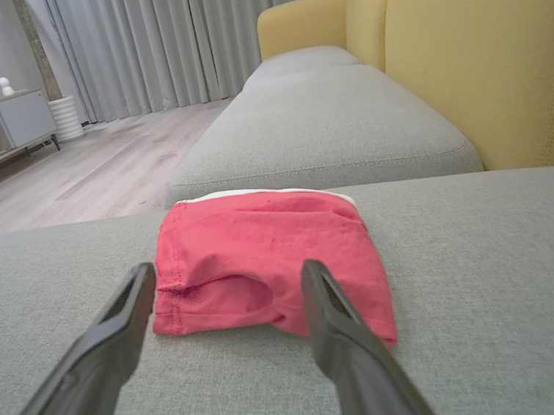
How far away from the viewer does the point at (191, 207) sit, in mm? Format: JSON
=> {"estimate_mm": 314}
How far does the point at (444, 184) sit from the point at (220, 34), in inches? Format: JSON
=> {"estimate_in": 139.4}
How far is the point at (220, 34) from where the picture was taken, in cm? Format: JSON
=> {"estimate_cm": 349.7}
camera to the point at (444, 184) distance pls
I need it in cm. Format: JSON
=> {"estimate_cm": 41.3}
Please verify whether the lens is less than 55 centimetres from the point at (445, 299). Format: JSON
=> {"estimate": true}
